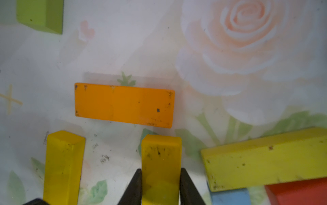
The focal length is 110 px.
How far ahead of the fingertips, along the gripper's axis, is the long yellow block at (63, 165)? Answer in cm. 1.2 centimetres from the fingertips.
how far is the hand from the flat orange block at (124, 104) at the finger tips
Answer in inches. 2.4 inches from the fingertips.
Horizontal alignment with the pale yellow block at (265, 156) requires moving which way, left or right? right
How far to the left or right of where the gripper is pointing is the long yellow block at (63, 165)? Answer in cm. Best guess: 9.5 centimetres left.
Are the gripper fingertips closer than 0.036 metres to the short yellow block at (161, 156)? Yes.
